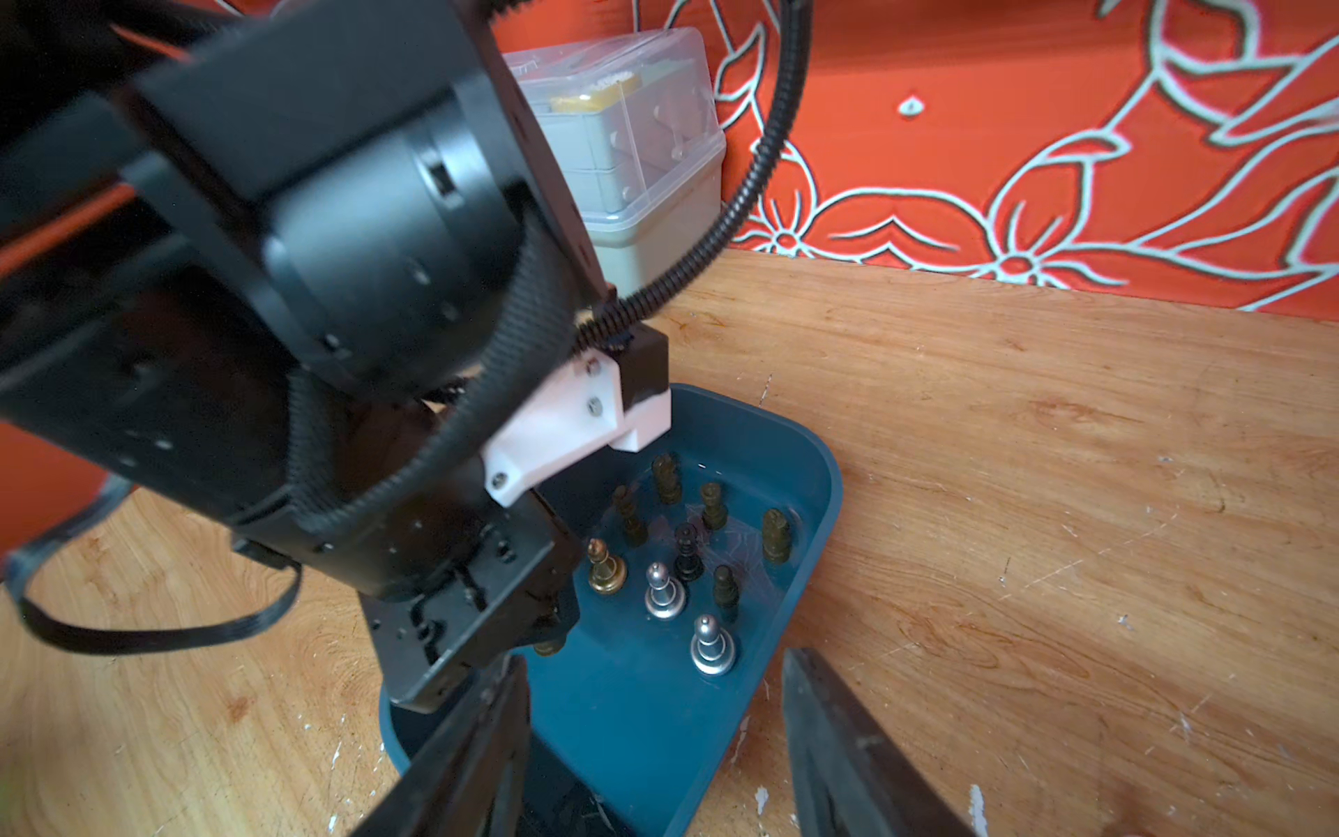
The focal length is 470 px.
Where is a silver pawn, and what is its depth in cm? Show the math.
Position in the image: (667, 597)
Endpoints: (665, 564), (665, 619)
Apparent size = 619 − 564 = 55 px
Actual size ≈ 3.4 cm
Distance from the camera = focal length × actual size / apparent size = 470 × 3.4 / 55 = 29.1 cm
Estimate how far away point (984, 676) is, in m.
0.237
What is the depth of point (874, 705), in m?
0.237
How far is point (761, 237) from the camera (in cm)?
60.7
